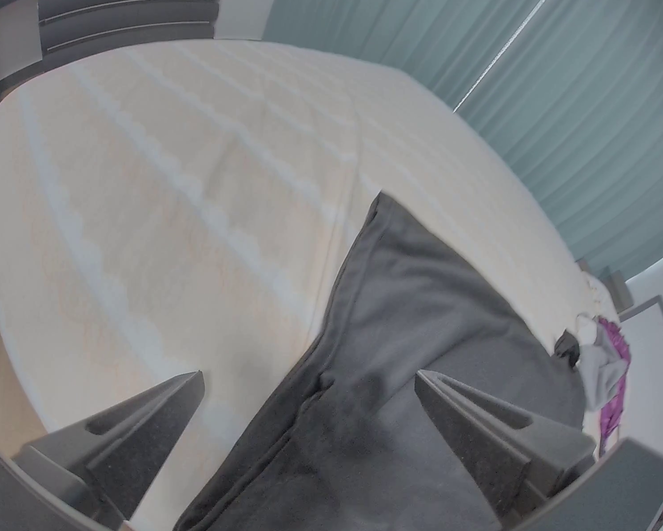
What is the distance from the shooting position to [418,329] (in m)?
0.162

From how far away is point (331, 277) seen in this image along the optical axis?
156 mm

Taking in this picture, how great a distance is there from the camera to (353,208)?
0.198 metres

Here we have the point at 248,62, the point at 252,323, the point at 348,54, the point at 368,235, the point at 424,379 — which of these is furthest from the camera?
the point at 348,54

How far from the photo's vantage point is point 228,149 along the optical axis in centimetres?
16.7

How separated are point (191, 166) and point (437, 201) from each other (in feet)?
0.921

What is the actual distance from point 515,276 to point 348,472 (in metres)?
0.362

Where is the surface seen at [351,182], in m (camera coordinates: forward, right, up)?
(0.215, 0.020, 0.079)

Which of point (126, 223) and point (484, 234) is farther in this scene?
point (484, 234)

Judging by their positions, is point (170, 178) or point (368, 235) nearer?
point (170, 178)

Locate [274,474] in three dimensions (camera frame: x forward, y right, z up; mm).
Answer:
(81, -24, -96)

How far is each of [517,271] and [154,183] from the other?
0.472m

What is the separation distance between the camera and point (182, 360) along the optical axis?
95 mm

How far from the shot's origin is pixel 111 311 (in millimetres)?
85

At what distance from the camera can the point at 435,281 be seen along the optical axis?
19.3 cm

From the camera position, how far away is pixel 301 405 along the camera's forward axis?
4.05 inches

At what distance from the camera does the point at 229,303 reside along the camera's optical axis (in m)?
0.118

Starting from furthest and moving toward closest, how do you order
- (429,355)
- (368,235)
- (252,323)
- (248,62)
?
(248,62), (368,235), (429,355), (252,323)

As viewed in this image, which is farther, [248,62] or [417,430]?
[248,62]

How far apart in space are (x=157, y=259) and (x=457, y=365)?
0.727 ft

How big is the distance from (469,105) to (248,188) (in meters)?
1.546

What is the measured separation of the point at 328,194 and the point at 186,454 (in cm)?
20.1

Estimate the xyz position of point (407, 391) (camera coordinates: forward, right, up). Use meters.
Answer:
(0.135, 0.050, -0.080)
